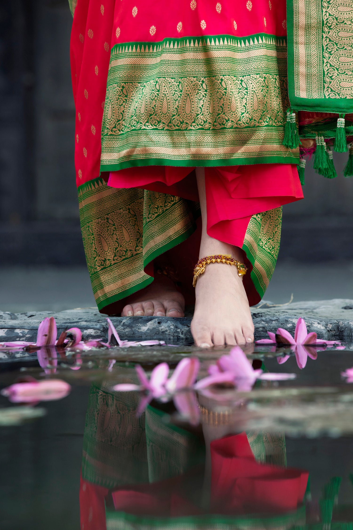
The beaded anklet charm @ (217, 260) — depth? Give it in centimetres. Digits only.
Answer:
124
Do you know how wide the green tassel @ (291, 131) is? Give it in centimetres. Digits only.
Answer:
2
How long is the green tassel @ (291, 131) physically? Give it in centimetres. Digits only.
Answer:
6
